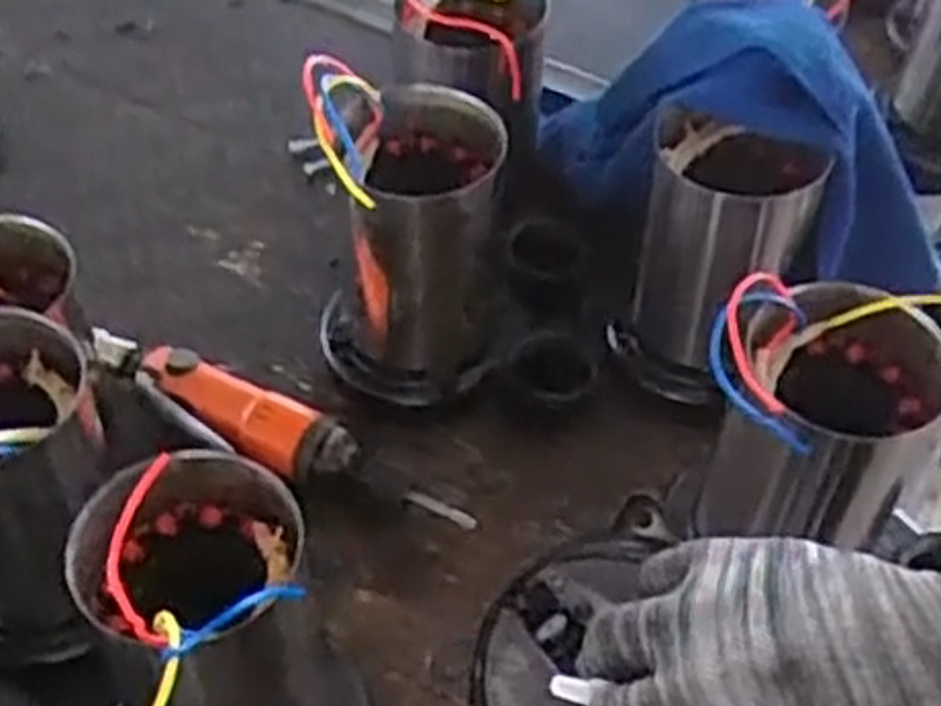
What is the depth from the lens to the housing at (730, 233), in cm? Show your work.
Edge pixels: (751, 129), (670, 399)
Actual size across the line of sight ≈ 15.9 cm
Size in the image = √((751 - 670)² + (399 - 129)²) = 282 px
Focal length ≈ 1290 px
Distance = focal length · actual size / size in the image = 1290 · 15.9 / 282 = 72.7 cm
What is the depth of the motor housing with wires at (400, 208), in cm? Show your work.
Edge pixels: (405, 85), (405, 406)
Actual size across the line of sight ≈ 18.2 cm
Size in the image = 406 - 85 = 321 px
Distance = focal length · actual size / size in the image = 1290 · 18.2 / 321 = 73.1 cm
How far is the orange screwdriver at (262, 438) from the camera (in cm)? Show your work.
Edge pixels: (89, 345), (477, 528)
Actual size across the line of sight ≈ 24.6 cm
Size in the image = √((477 - 89)² + (528 - 345)²) = 429 px
Distance = focal length · actual size / size in the image = 1290 · 24.6 / 429 = 74.0 cm
